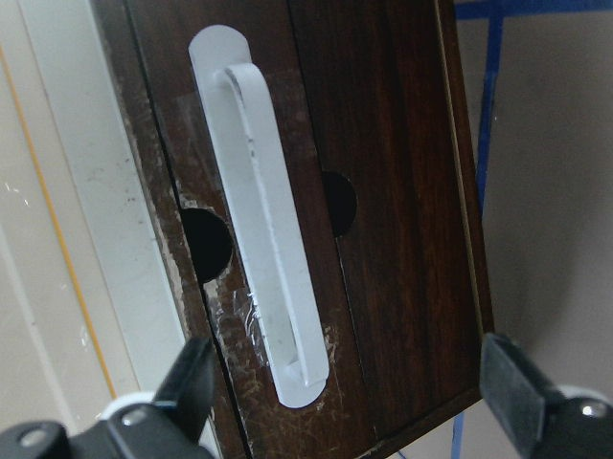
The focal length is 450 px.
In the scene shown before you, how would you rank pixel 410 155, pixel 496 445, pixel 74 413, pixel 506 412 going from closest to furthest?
pixel 506 412
pixel 74 413
pixel 410 155
pixel 496 445

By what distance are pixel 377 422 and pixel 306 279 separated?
0.129m

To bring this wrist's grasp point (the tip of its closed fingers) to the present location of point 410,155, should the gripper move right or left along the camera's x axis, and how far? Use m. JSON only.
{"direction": "right", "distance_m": 0.047}

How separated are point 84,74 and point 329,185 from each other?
0.130m

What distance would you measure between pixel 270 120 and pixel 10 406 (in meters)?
0.172

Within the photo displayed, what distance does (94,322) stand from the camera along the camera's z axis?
0.209m

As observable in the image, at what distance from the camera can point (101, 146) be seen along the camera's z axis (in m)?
0.203

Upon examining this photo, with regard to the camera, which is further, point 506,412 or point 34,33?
point 34,33

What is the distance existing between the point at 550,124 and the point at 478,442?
0.282m

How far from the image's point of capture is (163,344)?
0.224 meters

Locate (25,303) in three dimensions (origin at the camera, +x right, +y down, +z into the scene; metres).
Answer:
(-0.127, 0.033, 0.196)

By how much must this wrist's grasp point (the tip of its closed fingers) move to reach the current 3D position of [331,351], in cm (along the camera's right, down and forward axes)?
(-0.1, 3.4, 10.3)

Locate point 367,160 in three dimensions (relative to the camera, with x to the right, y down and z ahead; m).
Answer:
(0.031, -0.039, 0.260)

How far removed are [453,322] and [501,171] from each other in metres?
0.105

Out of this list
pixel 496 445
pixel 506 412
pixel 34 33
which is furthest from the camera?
pixel 496 445

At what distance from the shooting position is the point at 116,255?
210 millimetres

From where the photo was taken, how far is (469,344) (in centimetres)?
31.3

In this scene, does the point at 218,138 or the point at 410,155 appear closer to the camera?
the point at 218,138

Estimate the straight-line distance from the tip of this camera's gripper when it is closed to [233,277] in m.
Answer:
0.089

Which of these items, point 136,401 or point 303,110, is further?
point 303,110

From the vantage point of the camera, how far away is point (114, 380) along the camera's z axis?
215 mm

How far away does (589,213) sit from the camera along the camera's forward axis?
24.0cm

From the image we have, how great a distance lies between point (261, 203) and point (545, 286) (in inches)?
7.32

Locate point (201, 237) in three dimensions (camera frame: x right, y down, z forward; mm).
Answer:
(-56, 5, 224)

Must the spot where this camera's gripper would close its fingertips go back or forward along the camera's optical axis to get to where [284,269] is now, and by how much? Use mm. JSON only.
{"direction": "forward", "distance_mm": 47}

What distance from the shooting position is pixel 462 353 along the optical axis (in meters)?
0.311

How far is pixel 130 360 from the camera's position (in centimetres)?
21.7
